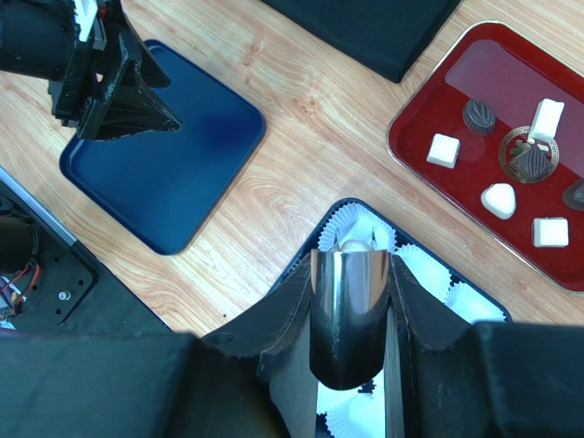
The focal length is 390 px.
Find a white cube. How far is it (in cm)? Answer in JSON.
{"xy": [551, 227], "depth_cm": 35.1}
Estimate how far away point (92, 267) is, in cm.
42.9
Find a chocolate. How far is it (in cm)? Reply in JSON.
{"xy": [478, 113], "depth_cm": 36.9}
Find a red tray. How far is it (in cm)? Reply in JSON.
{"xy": [486, 70], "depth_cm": 38.4}
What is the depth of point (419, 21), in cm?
39.0
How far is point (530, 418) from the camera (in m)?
0.030
